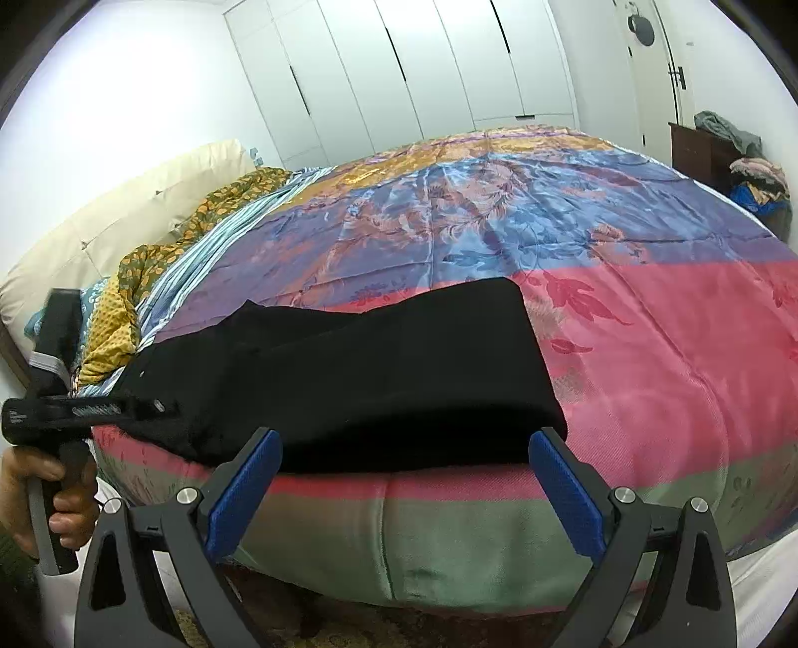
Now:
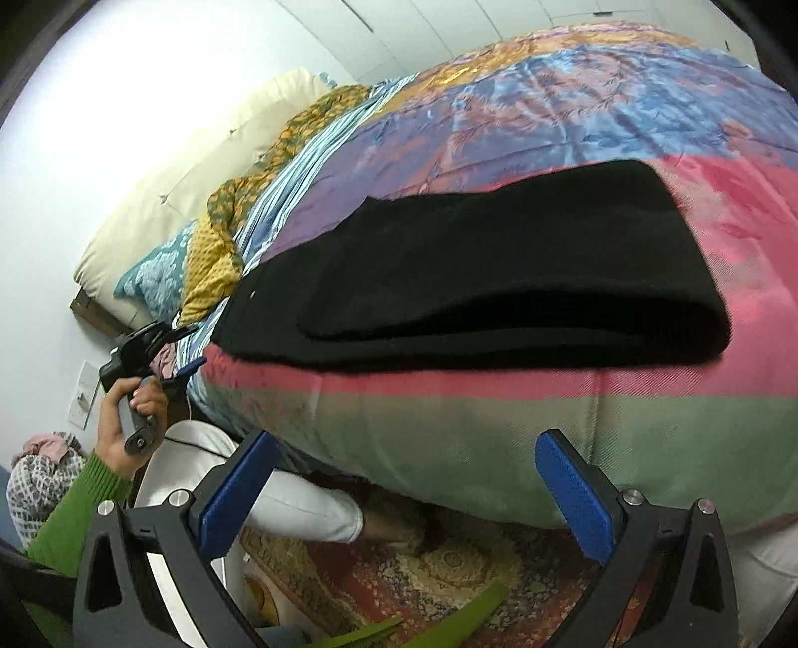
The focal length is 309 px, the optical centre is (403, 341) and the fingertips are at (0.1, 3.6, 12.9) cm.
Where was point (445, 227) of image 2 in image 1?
[301, 342]
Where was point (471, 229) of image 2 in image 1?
[321, 349]
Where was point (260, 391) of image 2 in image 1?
[141, 467]
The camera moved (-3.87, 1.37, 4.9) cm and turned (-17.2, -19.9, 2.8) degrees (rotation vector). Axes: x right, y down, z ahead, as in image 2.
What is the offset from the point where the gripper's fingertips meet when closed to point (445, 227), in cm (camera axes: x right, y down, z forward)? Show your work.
Same point in image 1: (301, 342)
Lens distortion: too large to triangulate
Estimated depth ~ 25.8 cm
Right of the camera ~ 3.7 cm
Down from the camera ~ -10.2 cm
Offset = (right, down, depth) - fingertips = (3.7, -10.2, 25.8) - (0.1, 3.6, 12.9) = (3.6, -13.8, 12.9) cm
Would closing now pinch that exact spot? no
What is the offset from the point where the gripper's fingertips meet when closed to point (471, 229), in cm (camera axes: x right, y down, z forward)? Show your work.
Same point in image 1: (321, 349)
Lens distortion: too large to triangulate
Estimated depth ~ 24.3 cm
Right of the camera ~ 5.7 cm
Down from the camera ~ -9.4 cm
Offset = (right, down, depth) - fingertips = (5.7, -9.4, 24.3) - (0.1, 3.6, 12.9) = (5.6, -13.0, 11.4) cm
Would closing now pinch that exact spot? no
